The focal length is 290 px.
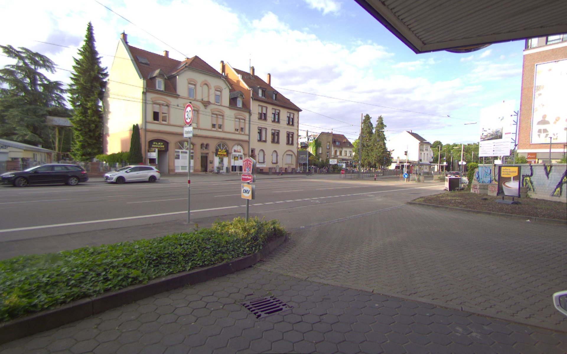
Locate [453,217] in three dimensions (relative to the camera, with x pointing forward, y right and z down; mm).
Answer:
(9492, 5476, 1198)

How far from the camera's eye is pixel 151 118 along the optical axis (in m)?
33.1

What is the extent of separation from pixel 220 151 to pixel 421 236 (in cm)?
3637

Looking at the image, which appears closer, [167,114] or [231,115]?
[167,114]

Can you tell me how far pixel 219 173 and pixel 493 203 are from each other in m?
31.6

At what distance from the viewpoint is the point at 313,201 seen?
1424cm

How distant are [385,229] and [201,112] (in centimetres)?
3475

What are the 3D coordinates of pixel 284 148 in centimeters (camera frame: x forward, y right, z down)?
(5138, -16, -522)

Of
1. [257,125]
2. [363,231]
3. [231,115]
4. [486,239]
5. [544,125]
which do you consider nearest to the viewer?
[486,239]

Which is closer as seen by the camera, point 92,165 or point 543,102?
point 92,165

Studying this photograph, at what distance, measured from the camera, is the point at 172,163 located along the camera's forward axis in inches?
1397

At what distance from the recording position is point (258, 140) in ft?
152

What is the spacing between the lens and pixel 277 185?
72.9ft

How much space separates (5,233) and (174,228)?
12.7 feet

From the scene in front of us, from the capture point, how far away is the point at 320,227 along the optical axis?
325 inches

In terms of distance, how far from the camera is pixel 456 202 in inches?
471

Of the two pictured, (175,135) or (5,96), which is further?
(5,96)

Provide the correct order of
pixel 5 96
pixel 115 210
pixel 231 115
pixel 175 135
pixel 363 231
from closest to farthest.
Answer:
pixel 363 231 → pixel 175 135 → pixel 115 210 → pixel 231 115 → pixel 5 96

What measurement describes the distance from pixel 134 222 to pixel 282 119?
43.4 metres

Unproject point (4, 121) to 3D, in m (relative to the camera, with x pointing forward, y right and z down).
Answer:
(58.34, -56.41, -11.02)

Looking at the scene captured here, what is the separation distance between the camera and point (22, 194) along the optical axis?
1325 cm

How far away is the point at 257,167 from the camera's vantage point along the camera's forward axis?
1812 inches

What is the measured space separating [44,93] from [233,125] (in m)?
51.5
